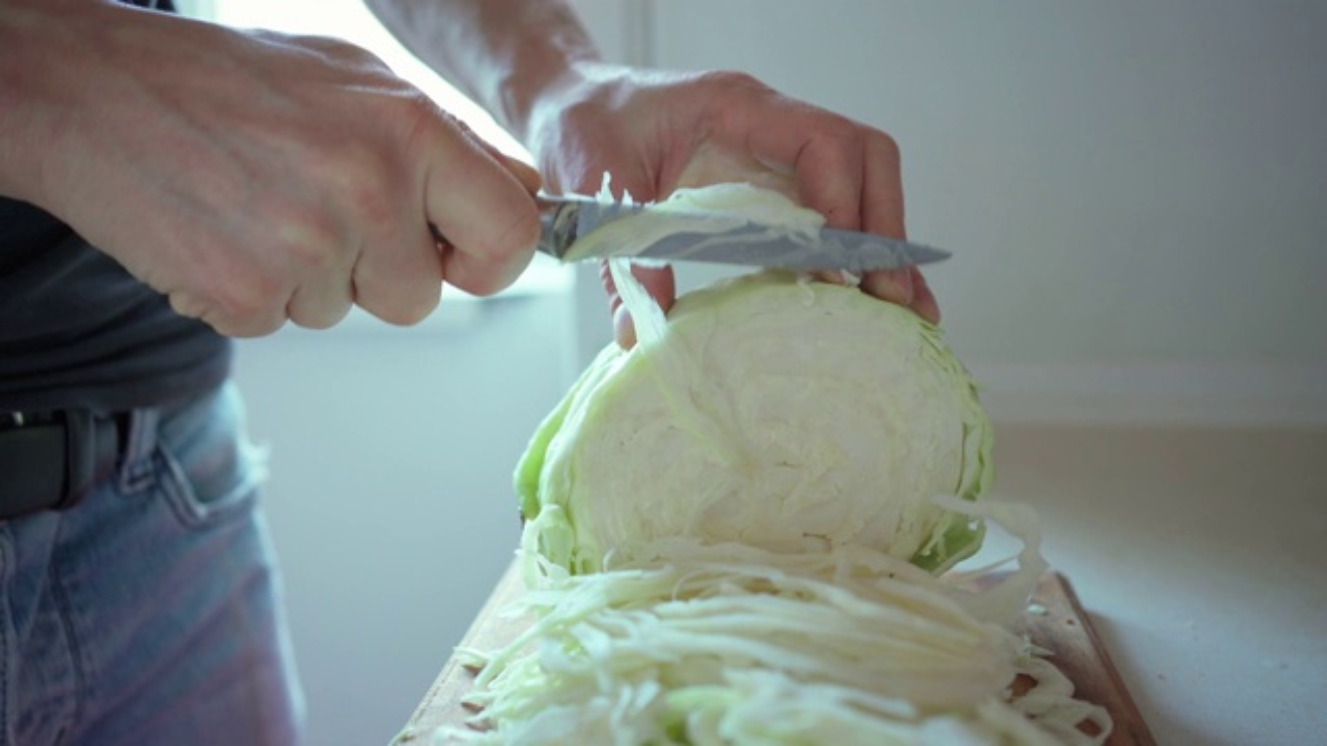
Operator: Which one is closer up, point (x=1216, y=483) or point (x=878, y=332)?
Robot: Point (x=878, y=332)
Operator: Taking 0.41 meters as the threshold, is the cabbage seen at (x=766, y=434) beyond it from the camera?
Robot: Yes
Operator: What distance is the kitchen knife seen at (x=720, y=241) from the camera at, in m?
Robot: 0.719 meters
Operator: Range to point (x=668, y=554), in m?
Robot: 0.723 meters
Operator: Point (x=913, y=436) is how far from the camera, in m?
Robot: 0.751 meters
